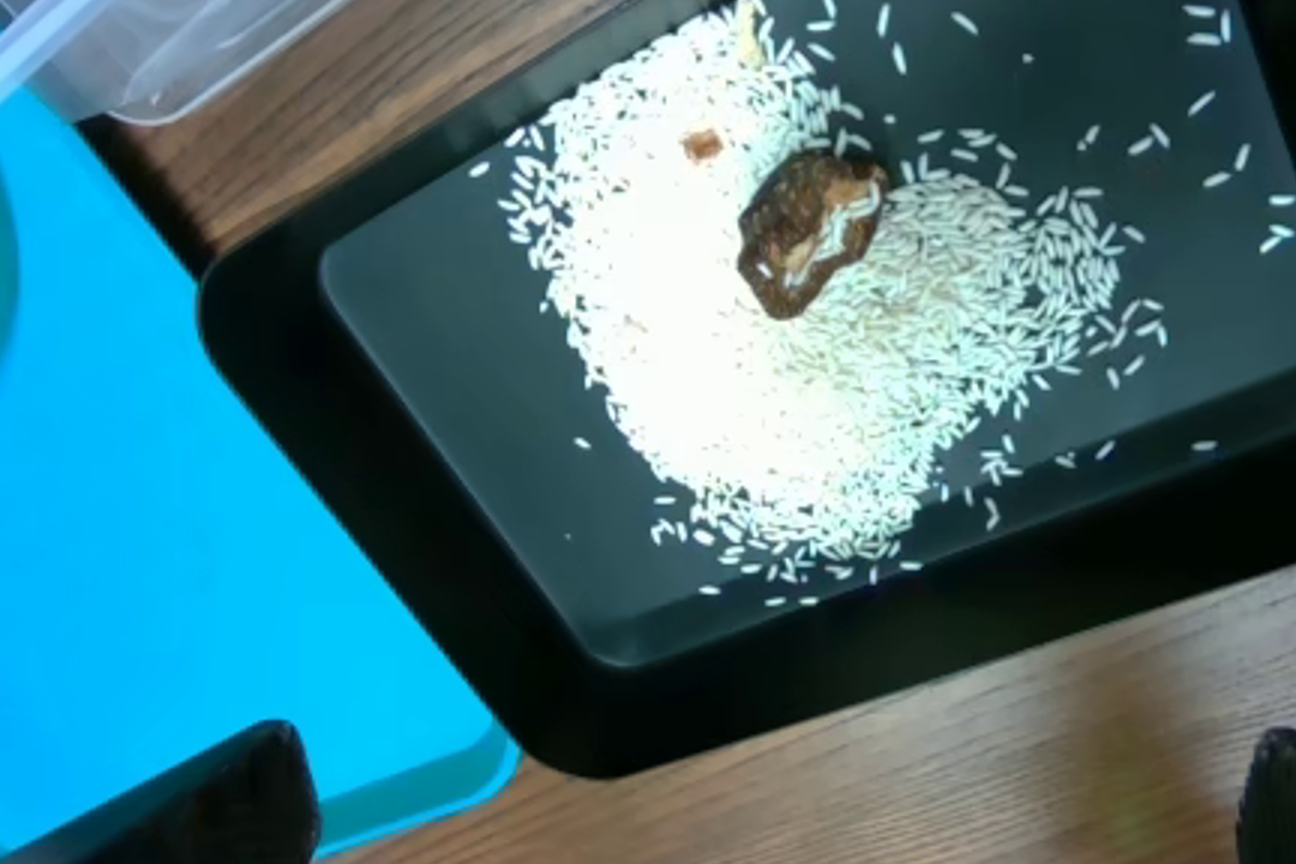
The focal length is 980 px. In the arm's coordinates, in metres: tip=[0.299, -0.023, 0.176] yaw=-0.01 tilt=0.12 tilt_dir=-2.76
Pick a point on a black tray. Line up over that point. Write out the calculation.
Black tray: at (631, 670)
Going straight down, the gripper lands at: (848, 259)
Error right in the picture: about -0.068 m
Error up in the picture: about -0.149 m
Picture right, in the arm's axes = (cos(yaw), sin(yaw)) = (cos(-0.01), sin(-0.01)) = (1.000, -0.010)
Picture up, in the arm's axes = (-sin(yaw), cos(yaw)) = (0.010, 1.000)
Move = error right * picture right + error up * picture up = -0.068 * (1.000, -0.010) + (-0.149) * (0.010, 1.000) = (-0.069, -0.148) m
New position = tip + move = (0.299, -0.023) + (-0.069, -0.148) = (0.230, -0.171) m
Length of the move = sqrt((-0.069)^2 + (-0.148)^2) = 0.163 m
Lined up already (within 0.02 m)? 0.163 >= 0.02, so no
